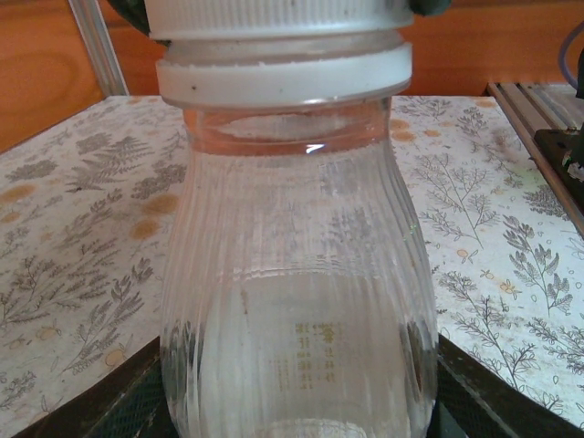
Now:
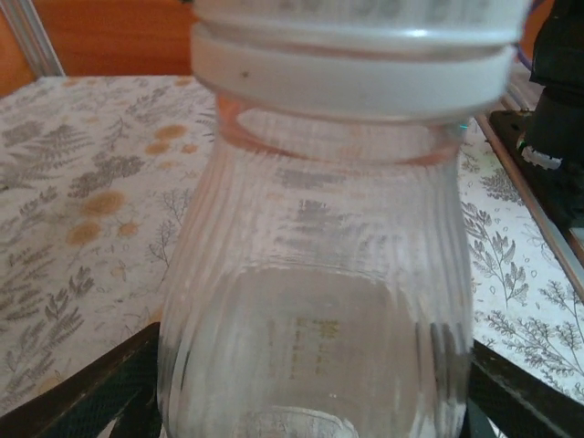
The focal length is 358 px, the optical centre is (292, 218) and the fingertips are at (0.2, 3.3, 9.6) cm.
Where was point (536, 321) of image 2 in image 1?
[580, 330]
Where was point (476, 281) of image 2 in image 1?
[517, 289]
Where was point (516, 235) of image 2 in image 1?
[560, 248]
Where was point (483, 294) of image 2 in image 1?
[524, 301]
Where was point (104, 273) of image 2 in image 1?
[162, 264]
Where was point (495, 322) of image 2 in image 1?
[535, 328]
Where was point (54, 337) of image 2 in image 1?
[118, 315]
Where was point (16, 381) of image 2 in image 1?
[87, 350]
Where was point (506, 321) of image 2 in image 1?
[548, 328]
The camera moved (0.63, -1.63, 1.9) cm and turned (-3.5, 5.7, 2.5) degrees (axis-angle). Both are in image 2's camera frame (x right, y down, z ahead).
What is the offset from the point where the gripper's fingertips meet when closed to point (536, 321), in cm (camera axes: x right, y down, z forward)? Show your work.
Same point in image 1: (580, 330)
Lens distortion: small
Without the rotation = (580, 330) rotated by (3.5, -5.7, -2.5) degrees = (525, 289)
Disparity in y = 289 - 321 = -32 px
Pixels from centre = 289 - 218 = 71 px
Depth = (focal length * move down - pixels from centre * move ahead) / disparity = (358 * (-1.63) - 71 * 1.9) / (-32) = (-583.54 - 134.9) / (-32) = -718.44 / (-32) = 22.5 cm
Right of the camera: about 15.6 cm
Down from the camera: about 6.6 cm
Offset = (right, down, depth) - fingertips = (15.6, 6.6, 22.5) - (0.2, 3.3, 9.6) = (15.4, 3.3, 12.9) cm
Is that point where the fingertips would close? no
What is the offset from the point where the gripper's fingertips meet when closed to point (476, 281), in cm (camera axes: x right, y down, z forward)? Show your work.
Same point in image 1: (517, 289)
Lens distortion: small
Without the rotation = (517, 289) rotated by (3.5, -5.7, -2.5) degrees = (471, 255)
Disparity in y = 255 - 281 = -26 px
Pixels from centre = 255 - 218 = 37 px
Depth = (focal length * move down - pixels from centre * move ahead) / disparity = (358 * (-1.63) - 37 * 1.9) / (-26) = (-583.54 - 70.3) / (-26) = -653.84 / (-26) = 25.1 cm
Right of the camera: about 13.0 cm
Down from the camera: about 4.5 cm
Offset = (right, down, depth) - fingertips = (13.0, 4.5, 25.1) - (0.2, 3.3, 9.6) = (12.8, 1.2, 15.5) cm
Is that point where the fingertips would close? no
